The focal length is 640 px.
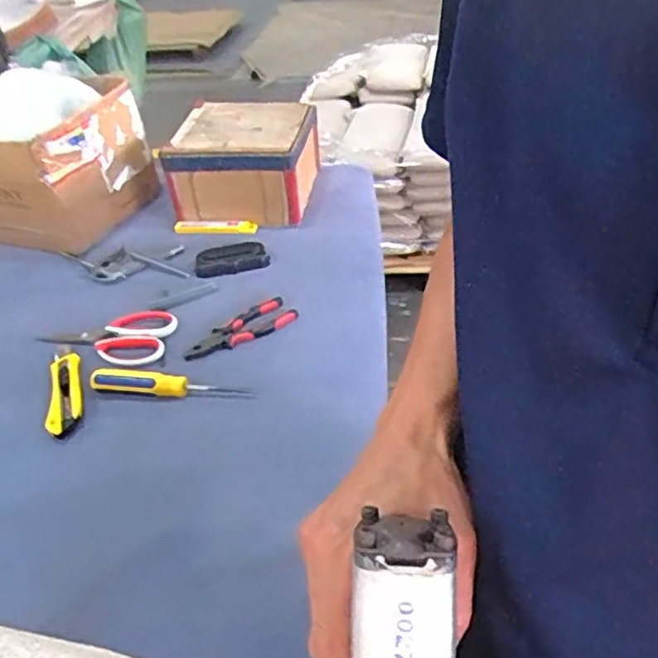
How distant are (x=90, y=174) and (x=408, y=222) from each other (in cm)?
126.4

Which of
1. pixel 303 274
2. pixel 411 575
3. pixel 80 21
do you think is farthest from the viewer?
pixel 80 21

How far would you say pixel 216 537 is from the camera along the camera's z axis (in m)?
0.634

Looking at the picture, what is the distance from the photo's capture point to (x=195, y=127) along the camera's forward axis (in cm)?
105.9

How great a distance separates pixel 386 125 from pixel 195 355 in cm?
152.6

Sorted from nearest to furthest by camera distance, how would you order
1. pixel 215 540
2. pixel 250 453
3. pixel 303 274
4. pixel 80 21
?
pixel 215 540 → pixel 250 453 → pixel 303 274 → pixel 80 21

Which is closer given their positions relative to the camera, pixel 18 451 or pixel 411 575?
pixel 411 575

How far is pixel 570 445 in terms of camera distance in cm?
25.8

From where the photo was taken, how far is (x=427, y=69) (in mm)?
2281

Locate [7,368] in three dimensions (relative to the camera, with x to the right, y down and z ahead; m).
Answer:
(-0.427, 0.052, 0.857)

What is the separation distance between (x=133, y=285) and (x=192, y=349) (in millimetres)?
192

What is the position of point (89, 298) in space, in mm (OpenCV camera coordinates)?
(-345, -44, 929)

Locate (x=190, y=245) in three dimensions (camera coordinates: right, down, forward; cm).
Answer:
(-21.7, -13.0, 100.6)

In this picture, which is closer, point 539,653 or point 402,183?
point 539,653

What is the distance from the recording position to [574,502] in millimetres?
260

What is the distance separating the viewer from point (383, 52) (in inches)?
93.58

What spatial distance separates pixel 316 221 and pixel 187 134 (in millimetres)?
250

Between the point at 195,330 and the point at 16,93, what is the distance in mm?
550

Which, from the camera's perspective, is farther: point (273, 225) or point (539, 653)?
point (273, 225)

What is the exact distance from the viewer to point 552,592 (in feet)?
0.929

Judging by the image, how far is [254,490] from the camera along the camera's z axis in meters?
0.679

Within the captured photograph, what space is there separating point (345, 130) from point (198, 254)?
1.294 m

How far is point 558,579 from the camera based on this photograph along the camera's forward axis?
0.279 m
